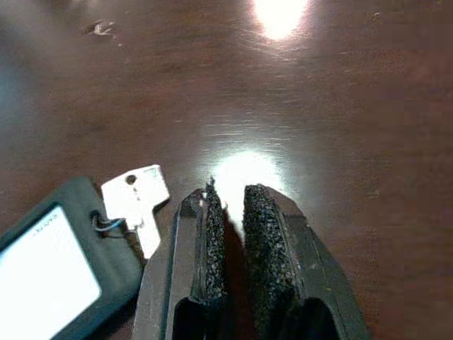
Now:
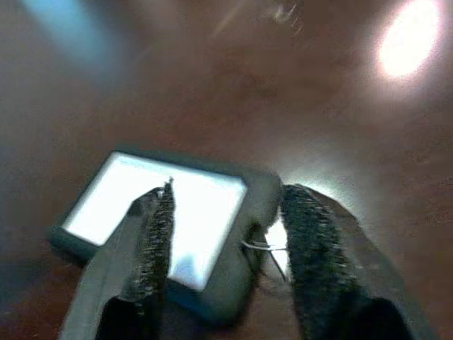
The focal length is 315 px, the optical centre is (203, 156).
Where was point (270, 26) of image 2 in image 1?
[93, 46]
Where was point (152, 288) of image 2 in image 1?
on the gripper
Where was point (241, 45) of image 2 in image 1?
[66, 75]
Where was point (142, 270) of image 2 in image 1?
on the gripper
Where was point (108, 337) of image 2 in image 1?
on the gripper
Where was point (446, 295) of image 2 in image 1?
on the gripper
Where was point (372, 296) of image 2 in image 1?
on the gripper
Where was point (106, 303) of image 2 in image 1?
on the gripper
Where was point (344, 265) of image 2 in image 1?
on the gripper
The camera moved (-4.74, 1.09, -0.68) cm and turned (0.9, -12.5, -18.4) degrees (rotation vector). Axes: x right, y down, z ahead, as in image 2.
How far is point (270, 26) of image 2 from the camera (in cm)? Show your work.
Match in image 1: (93, 46)
Lens distortion: small
Without the rotation = (93, 46) rotated by (-0.9, 12.5, 18.4) degrees = (202, 38)
Parallax in x = 202 − 270 = -68 px
Pixels from centre = 202 − 203 = -1 px
Depth = (focal length × move right − pixels from centre × move ahead) ÷ parallax = (315 × (-4.74) − (-1) × (-0.68)) ÷ (-68) = (-1493.1 − 0.68) ÷ (-68) = -1493.78 ÷ (-68) = 22.0 cm
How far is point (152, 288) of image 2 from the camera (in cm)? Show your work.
Match in image 1: it moves with the camera, so can't triangulate
Depth by eye ≈ 7.0 cm
